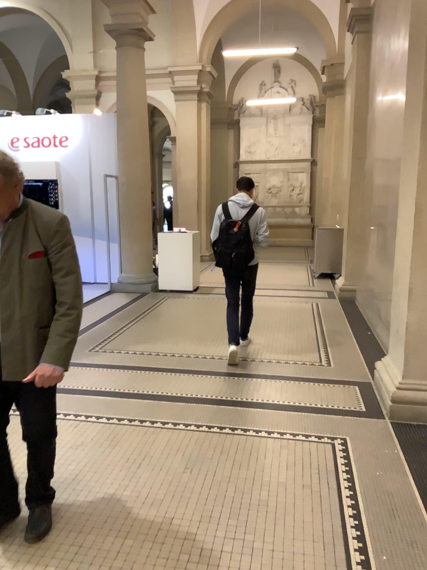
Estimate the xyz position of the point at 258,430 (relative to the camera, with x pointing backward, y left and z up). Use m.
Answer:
(-3.19, -0.29, -0.98)

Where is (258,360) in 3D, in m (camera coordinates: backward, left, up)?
(-4.53, -0.42, -0.74)

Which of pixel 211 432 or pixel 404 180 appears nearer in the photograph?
pixel 211 432

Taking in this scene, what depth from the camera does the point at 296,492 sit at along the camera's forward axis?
251 centimetres

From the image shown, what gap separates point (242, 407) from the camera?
3.55 meters

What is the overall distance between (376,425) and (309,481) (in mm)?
877

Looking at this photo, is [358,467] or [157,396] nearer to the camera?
[358,467]

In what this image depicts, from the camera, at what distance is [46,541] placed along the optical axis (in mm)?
2143

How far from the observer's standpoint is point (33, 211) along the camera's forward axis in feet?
6.55

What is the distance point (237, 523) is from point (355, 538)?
0.54 metres

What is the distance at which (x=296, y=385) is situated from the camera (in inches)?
156

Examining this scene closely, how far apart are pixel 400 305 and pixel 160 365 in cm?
218

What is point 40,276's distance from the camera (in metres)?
1.95

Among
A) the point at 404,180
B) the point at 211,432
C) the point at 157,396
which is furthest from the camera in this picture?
the point at 157,396

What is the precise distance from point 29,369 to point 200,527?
1.09 meters

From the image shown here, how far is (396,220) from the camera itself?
11.9 feet

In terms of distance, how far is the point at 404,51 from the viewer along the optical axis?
344cm

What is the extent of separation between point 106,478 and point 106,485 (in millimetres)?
63

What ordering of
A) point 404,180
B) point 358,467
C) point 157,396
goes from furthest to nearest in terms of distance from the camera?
point 157,396
point 404,180
point 358,467

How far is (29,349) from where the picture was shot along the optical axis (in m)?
1.93

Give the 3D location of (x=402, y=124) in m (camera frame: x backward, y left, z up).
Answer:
(-3.52, -1.39, 1.17)

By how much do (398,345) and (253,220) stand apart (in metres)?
1.73
